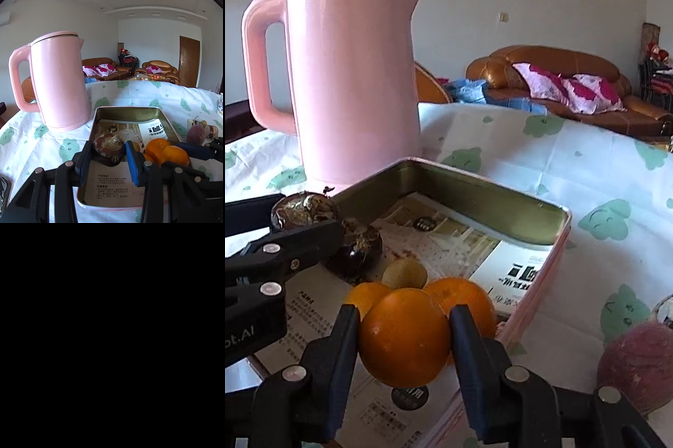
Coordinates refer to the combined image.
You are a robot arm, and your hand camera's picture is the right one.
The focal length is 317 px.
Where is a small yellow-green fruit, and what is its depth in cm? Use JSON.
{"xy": [405, 272], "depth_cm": 18.6}
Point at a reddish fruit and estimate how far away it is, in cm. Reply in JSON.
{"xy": [643, 362], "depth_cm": 10.2}
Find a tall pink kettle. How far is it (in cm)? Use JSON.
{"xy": [346, 79], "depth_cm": 26.3}
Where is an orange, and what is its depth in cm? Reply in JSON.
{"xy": [403, 344], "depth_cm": 10.3}
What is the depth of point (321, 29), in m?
0.235
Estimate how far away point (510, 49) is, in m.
2.276
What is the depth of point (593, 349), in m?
0.156
